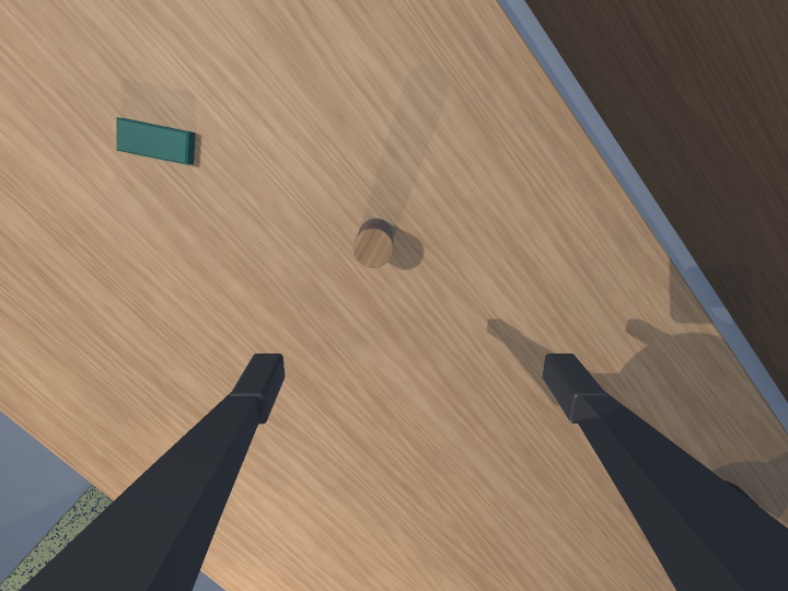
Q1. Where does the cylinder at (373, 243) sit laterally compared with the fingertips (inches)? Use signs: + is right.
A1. -0.7

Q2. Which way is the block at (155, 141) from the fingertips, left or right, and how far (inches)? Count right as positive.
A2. -6.6

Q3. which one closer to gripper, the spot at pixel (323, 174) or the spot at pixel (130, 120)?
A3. spot at pixel (323, 174)

